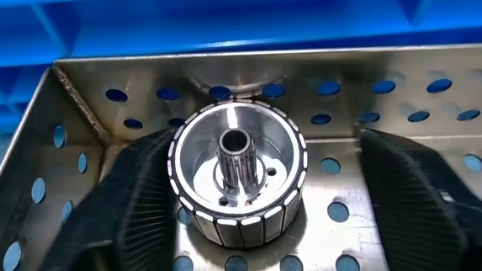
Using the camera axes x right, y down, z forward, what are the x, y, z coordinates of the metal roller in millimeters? (2, 13, 79)
